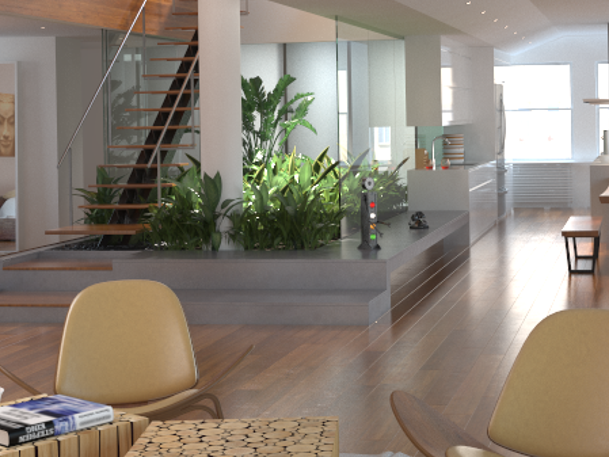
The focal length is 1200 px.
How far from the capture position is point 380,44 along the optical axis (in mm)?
11736

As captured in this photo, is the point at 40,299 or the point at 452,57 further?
the point at 452,57

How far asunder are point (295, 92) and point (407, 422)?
10461 mm

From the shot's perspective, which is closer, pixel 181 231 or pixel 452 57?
pixel 181 231

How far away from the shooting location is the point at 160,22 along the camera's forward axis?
12447mm

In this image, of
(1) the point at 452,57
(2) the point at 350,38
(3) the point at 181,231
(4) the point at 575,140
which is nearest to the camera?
(3) the point at 181,231

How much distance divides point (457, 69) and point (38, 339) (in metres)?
7.25

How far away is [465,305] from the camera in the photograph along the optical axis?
884 cm

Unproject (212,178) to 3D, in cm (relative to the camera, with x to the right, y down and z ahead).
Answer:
(-72, -40, 968)

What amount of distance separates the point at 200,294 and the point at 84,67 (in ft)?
21.9

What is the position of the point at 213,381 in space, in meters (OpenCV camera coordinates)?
(-0.33, 0.56, 4.56)

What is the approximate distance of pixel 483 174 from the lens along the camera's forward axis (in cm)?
1401

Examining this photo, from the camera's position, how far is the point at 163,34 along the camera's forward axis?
12.5 meters

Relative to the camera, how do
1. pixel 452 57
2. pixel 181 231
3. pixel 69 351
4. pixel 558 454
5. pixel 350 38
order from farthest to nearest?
pixel 452 57 > pixel 350 38 > pixel 181 231 > pixel 69 351 > pixel 558 454

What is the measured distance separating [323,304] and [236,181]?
185 centimetres

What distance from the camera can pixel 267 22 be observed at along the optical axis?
13.9 meters

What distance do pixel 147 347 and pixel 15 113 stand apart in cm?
899

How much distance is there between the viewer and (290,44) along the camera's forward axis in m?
13.9

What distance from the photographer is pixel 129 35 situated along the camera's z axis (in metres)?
12.0

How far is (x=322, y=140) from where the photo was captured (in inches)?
548

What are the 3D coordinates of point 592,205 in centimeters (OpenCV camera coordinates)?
(308, -23, 1272)

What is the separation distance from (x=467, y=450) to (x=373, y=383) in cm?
276

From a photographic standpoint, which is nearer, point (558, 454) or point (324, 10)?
point (558, 454)
